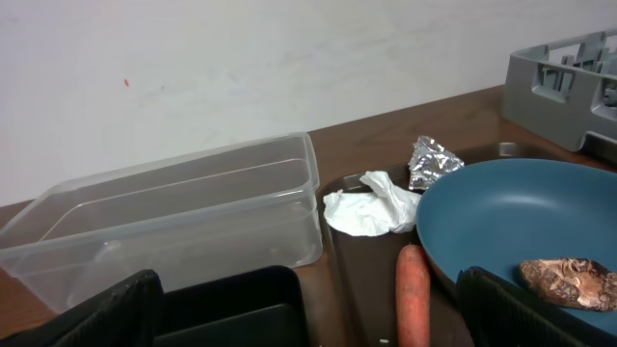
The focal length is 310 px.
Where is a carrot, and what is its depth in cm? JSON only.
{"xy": [412, 269], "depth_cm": 26.0}
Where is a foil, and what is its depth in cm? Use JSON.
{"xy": [434, 162], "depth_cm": 39.5}
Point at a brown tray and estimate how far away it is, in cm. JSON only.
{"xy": [364, 255], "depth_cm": 31.6}
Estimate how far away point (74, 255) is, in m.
0.278
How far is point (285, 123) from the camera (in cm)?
61.0
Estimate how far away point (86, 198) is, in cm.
39.0
